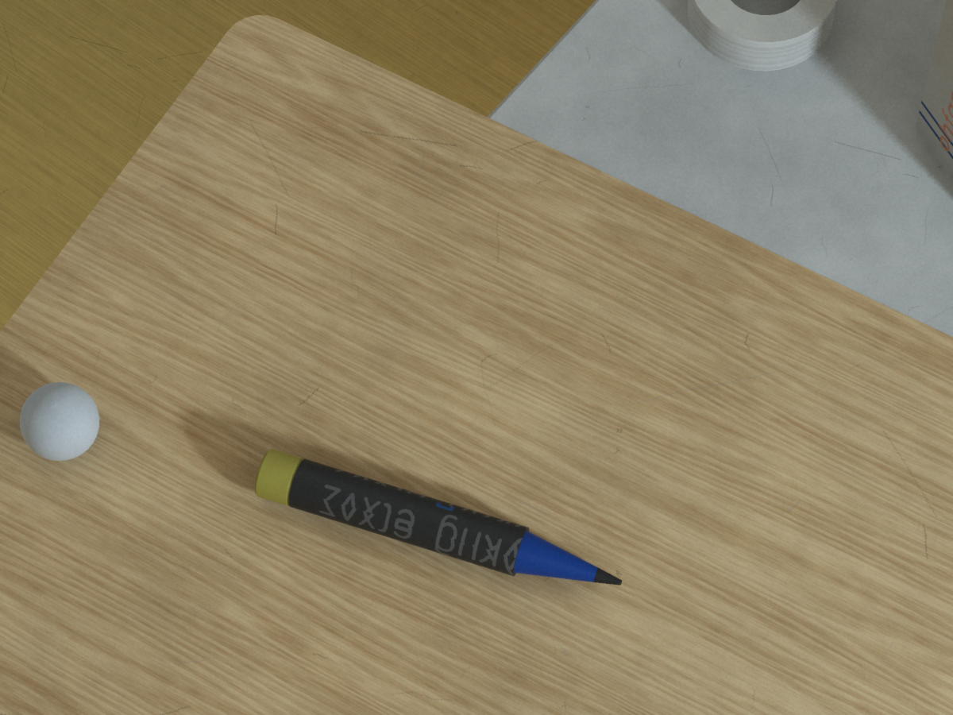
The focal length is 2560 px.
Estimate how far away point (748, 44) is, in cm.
97.2
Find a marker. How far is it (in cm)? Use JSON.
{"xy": [417, 519], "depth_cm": 87.8}
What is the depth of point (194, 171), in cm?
96.7
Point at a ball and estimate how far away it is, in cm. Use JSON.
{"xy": [59, 421], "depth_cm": 88.8}
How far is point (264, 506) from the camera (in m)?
0.900
